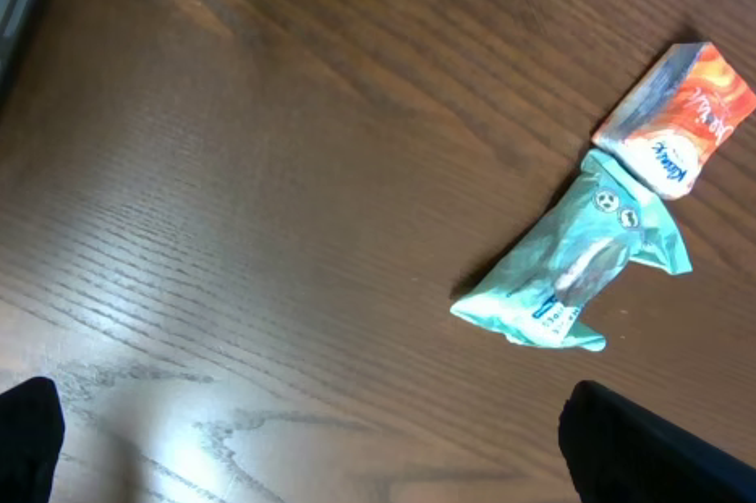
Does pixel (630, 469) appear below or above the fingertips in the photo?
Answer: below
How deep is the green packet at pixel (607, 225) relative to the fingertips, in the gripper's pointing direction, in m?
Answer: 0.184m
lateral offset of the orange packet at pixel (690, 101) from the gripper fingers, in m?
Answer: right by 0.205m
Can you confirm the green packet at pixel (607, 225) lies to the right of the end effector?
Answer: yes
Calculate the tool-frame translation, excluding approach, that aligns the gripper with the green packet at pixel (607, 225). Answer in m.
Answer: right by 0.163m / down by 0.053m
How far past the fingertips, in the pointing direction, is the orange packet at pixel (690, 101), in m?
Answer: 0.209m
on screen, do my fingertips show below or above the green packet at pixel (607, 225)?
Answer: below
